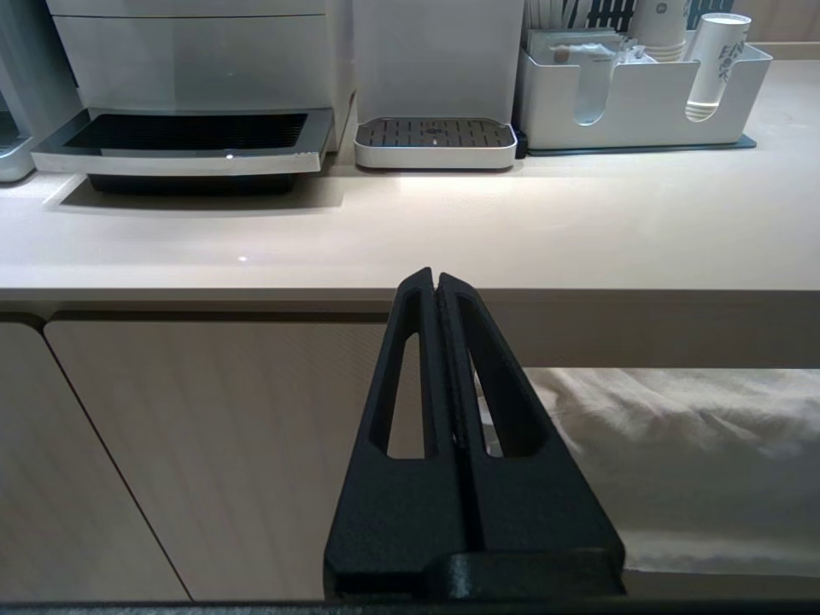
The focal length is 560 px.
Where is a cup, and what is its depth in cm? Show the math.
Location: (718, 43)
Edge pixels: (687, 50), (731, 70)
Size in pixels = sqrt((731 - 687)^2 + (70 - 50)^2) = 48 px
Physical size: about 5.4 cm
Depth = focal length * physical size / size in pixels = 560 * 5.4 / 48 = 63.0 cm
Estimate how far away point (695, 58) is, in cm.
63.6
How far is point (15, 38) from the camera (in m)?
0.598
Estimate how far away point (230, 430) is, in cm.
58.6
